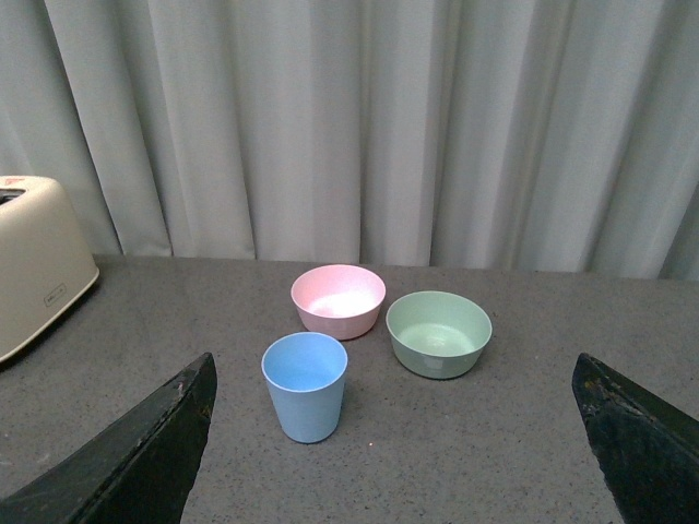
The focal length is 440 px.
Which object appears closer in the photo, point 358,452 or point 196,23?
point 358,452

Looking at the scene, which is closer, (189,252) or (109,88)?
(109,88)

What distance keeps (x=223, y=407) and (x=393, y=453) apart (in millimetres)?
175

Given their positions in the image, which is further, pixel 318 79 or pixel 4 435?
pixel 318 79

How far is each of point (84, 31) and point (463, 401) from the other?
0.602 meters

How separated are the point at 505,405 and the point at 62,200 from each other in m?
0.580

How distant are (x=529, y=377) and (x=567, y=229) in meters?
0.288

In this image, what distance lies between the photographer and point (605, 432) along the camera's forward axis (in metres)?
0.088

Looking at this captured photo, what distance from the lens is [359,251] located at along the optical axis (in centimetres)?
69.9

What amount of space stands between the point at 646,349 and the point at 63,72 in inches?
31.83

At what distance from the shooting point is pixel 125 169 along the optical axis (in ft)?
1.983

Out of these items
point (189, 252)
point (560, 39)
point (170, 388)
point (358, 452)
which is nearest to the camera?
point (170, 388)

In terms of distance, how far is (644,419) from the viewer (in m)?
0.077

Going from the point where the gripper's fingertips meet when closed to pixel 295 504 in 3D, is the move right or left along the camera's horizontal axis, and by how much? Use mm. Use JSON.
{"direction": "left", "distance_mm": 52}

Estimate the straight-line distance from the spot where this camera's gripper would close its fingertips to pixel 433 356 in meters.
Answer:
0.357

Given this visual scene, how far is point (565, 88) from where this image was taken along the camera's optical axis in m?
0.578

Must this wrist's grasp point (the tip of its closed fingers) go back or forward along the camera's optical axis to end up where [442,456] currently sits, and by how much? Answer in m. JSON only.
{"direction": "forward", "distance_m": 0.287}

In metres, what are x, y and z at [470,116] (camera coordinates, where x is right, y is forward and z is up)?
(0.166, 0.599, 0.209)

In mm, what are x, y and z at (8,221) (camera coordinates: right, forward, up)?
(-377, 475, 51)

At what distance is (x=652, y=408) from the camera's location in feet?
0.257

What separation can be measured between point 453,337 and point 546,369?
0.349 feet

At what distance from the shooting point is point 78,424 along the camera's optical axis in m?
0.422

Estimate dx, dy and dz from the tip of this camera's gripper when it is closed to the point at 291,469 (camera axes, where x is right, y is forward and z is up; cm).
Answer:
(-5.9, 27.6, -15.4)

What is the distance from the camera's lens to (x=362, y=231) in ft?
2.274

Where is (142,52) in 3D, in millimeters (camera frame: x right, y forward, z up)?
(-266, 553, 275)

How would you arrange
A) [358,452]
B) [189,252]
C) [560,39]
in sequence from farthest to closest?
1. [189,252]
2. [560,39]
3. [358,452]

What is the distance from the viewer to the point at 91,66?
52.7 cm
